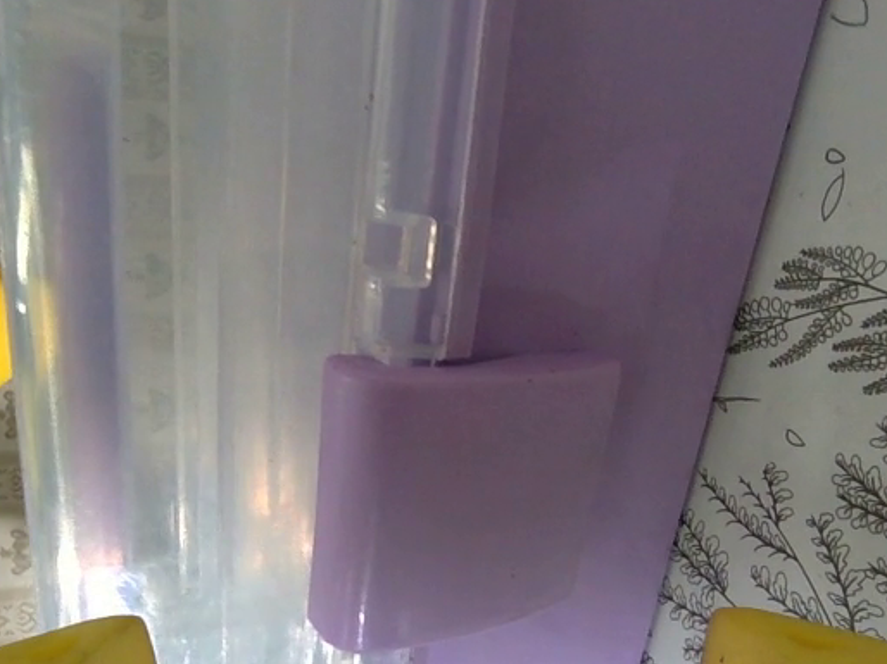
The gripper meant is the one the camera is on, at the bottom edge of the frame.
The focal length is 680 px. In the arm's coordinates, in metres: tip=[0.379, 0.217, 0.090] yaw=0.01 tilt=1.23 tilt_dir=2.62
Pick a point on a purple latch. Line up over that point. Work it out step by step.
Purple latch: at (459, 469)
Going straight down, the gripper lands at: (805, 586)
Offset right in the image: about -0.002 m
Offset up in the image: about 0.024 m
Image right, in the arm's axes = (cos(yaw), sin(yaw)) = (cos(0.01), sin(0.01)) = (1.000, 0.010)
Image up, in the arm's axes = (-sin(yaw), cos(yaw)) = (-0.010, 1.000)
Move = offset right * image right + offset up * image up = -0.002 * (1.000, 0.010) + 0.024 * (-0.010, 1.000) = (-0.002, 0.024) m
New position = tip + move = (0.379, 0.217) + (-0.002, 0.024) = (0.377, 0.241) m
Length of the move = sqrt((-0.002)^2 + 0.024^2) = 0.024 m
Lined up to begin with (within 0.02 m)? 0.024 >= 0.02, so no
